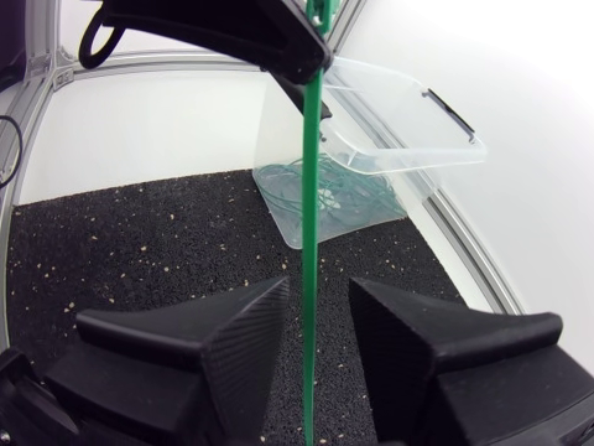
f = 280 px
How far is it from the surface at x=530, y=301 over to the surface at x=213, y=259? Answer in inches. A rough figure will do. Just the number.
21
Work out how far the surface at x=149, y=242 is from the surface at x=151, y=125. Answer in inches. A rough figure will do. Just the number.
9
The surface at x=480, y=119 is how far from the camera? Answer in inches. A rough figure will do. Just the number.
16
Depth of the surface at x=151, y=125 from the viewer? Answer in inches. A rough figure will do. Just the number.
16
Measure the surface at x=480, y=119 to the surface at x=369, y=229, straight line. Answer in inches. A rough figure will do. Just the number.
12
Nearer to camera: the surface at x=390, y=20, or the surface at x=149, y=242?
surface at x=149, y=242
